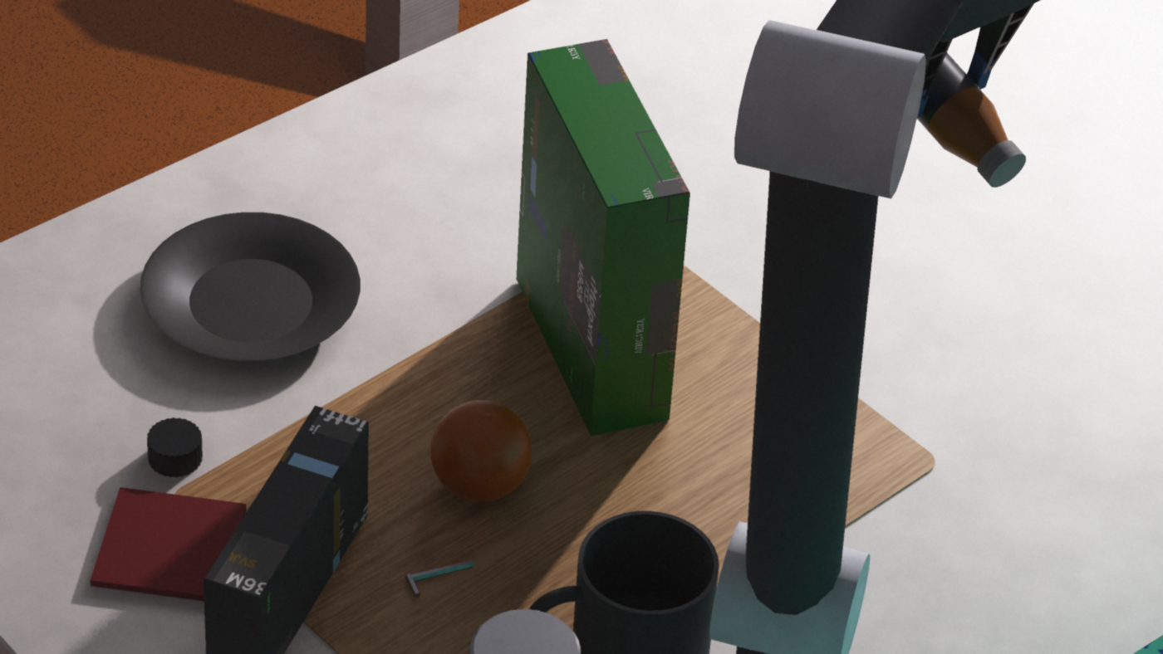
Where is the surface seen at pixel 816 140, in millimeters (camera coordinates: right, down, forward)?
(115, -91, 1773)

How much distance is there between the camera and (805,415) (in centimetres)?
196.5

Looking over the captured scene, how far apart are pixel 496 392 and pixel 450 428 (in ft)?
0.38

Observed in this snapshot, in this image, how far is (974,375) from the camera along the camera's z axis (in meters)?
2.50

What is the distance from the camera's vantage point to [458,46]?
8.972 feet

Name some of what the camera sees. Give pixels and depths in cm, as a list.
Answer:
- cap [174,447]: 238.4 cm
- box [289,539]: 223.4 cm

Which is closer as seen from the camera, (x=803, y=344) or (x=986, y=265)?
(x=803, y=344)

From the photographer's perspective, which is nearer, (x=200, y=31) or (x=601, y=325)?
(x=601, y=325)

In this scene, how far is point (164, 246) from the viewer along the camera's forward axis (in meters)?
2.53

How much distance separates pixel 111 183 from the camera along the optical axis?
3.81 m

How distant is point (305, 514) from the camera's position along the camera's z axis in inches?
88.59

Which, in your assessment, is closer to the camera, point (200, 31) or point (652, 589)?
point (652, 589)

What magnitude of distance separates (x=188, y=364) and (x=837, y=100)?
32.20 inches

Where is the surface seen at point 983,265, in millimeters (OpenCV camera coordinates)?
(286, -44, 2583)

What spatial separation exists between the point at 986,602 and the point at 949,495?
9.7cm

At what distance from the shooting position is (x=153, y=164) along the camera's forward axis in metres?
3.83

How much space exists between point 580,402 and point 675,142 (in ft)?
0.98

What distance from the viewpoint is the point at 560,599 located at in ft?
7.34
